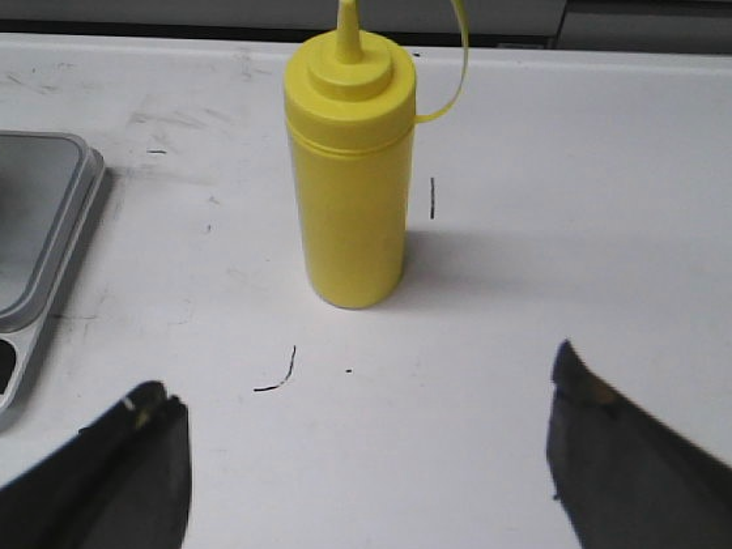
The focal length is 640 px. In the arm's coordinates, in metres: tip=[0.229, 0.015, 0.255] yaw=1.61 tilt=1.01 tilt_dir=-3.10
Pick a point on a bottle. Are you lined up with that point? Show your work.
Bottle: pixel (350, 79)
Where the gripper would land if lowered straight down: below the picture
Error right in the picture ~ -0.003 m
Error up in the picture ~ 0.175 m
Picture right, in the arm's axes = (cos(yaw), sin(yaw)) = (cos(1.61), sin(1.61)) = (-0.039, 0.999)
Picture up, in the arm's axes = (-sin(yaw), cos(yaw)) = (-0.999, -0.039)
Move = error right * picture right + error up * picture up = -0.003 * (-0.039, 0.999) + 0.175 * (-0.999, -0.039) = (-0.175, -0.010) m
Goal = tip + move = (0.229, 0.015) + (-0.175, -0.010) = (0.054, 0.005) m
Distance to move = sqrt((-0.175)**2 + (-0.010)**2) = 0.175 m
Lined up (within 0.02 m)? 0.175 >= 0.02, so no
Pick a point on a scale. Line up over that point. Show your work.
Scale: pixel (3, 271)
Where the gripper would land if lowered straight down: below the picture
Error right in the picture ~ -0.215 m
Error up in the picture ~ 0.179 m
Picture right, in the arm's axes = (cos(yaw), sin(yaw)) = (cos(1.61), sin(1.61)) = (-0.039, 0.999)
Picture up, in the arm's axes = (-sin(yaw), cos(yaw)) = (-0.999, -0.039)
Move = error right * picture right + error up * picture up = -0.215 * (-0.039, 0.999) + 0.179 * (-0.999, -0.039) = (-0.170, -0.222) m
Goal = tip + move = (0.229, 0.015) + (-0.170, -0.222) = (0.059, -0.207) m
Distance to move = sqrt((-0.170)**2 + (-0.222)**2) = 0.280 m
Lined up to begin with (within 0.02 m)? 0.280 >= 0.02, so no
